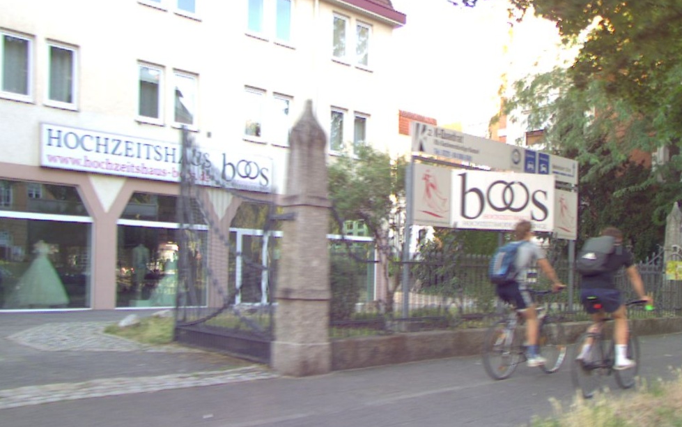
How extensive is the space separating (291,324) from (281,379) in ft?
2.75

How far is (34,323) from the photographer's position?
1251 cm

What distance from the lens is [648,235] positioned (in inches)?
1059

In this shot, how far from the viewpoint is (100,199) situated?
17.6 m

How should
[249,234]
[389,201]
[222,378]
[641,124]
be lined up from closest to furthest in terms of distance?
[222,378], [249,234], [389,201], [641,124]

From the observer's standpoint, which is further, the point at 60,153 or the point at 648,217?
the point at 648,217

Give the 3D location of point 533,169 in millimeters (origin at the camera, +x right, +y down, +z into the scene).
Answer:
(3831, -840, 14187)

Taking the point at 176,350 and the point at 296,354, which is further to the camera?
the point at 176,350

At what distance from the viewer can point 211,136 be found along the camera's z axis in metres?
20.0

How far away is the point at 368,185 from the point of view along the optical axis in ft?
42.6

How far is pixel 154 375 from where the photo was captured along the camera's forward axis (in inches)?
281

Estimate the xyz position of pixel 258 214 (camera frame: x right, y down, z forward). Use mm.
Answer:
(-1031, 19, 8617)

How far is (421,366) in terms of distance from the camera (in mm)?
8504

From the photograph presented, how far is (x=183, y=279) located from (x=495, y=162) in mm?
6438

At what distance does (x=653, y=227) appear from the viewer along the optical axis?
87.2 ft

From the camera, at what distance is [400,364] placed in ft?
28.1

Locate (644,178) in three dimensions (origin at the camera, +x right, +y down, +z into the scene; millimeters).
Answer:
(11455, -1210, 27018)

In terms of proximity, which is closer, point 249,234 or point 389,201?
point 249,234

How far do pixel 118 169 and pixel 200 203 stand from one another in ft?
29.5

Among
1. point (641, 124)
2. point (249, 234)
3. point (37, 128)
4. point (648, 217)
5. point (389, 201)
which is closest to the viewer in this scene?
point (249, 234)

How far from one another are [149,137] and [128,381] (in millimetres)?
12646

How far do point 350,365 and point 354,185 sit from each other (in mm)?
4699

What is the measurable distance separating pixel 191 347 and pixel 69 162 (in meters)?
9.28
